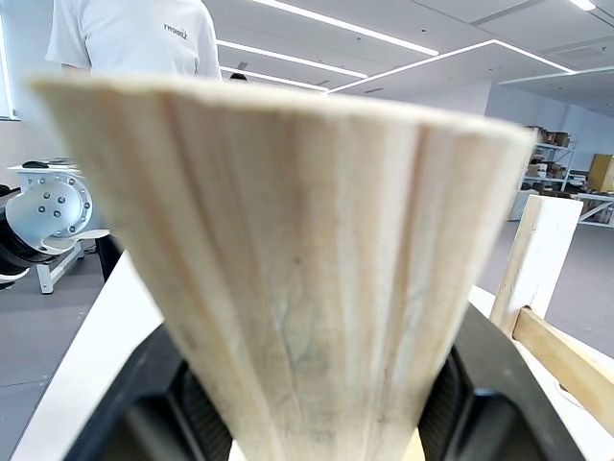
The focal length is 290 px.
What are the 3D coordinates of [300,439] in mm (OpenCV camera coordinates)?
(-4, 41, 61)

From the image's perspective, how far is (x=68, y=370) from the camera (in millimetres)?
330

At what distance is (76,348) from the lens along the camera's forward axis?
351 millimetres

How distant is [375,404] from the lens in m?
0.057

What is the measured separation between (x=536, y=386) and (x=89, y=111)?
0.273 ft

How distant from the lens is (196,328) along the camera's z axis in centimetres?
5.0

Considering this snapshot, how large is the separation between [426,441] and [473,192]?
0.169ft

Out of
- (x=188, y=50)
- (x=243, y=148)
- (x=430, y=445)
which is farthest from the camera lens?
(x=188, y=50)

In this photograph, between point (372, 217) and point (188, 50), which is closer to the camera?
point (372, 217)

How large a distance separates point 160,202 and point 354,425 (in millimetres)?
55

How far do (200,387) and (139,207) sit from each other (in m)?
0.034

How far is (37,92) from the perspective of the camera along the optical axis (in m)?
0.048

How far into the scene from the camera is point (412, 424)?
0.063m

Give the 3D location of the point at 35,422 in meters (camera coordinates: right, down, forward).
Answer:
(-0.276, 0.174, 0.278)

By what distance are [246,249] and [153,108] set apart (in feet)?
0.071

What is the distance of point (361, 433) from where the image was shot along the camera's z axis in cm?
6.1

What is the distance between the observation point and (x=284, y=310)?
0.153ft

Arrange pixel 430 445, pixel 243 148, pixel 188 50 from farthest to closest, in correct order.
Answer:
pixel 188 50, pixel 430 445, pixel 243 148

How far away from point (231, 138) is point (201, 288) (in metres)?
0.023

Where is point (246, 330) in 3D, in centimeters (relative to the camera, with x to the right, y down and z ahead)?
(-1.2, 1.5, 4.9)

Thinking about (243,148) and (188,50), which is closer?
(243,148)

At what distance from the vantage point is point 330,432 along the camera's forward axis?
0.197 ft
